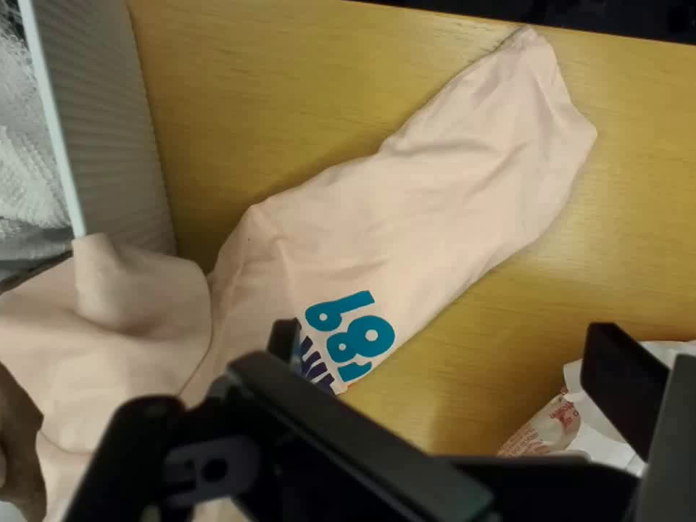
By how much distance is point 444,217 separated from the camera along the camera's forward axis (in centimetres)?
36.3

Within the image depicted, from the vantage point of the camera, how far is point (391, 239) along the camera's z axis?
14.48 inches

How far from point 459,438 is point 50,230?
335 mm

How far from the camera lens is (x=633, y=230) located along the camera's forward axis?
397 millimetres

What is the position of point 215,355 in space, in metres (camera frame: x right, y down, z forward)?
(-0.077, 0.055, 0.309)

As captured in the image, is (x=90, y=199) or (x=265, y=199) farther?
(x=265, y=199)

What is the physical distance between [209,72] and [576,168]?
26.0 centimetres

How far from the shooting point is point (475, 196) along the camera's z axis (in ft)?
1.181

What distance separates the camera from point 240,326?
1.146 ft

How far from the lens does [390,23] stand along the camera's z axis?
0.362 meters

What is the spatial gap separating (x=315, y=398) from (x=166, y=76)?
0.330 metres

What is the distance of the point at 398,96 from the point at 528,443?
0.256 metres

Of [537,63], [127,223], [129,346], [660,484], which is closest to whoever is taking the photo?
[660,484]

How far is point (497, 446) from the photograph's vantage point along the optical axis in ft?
1.421

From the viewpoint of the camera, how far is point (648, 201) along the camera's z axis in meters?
0.392

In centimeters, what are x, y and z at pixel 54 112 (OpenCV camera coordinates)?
(-11.9, -6.0, 21.5)

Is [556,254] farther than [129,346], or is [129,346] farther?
[556,254]

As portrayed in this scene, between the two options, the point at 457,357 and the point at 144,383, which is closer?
the point at 144,383

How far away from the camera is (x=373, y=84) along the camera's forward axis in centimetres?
37.0

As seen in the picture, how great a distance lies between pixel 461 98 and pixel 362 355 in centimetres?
19.3

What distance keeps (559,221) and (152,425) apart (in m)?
0.359

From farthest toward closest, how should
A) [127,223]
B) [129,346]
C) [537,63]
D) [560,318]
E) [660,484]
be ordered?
[560,318] > [537,63] > [127,223] > [129,346] > [660,484]

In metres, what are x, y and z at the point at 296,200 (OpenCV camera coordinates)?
(-0.036, -0.042, 0.369)
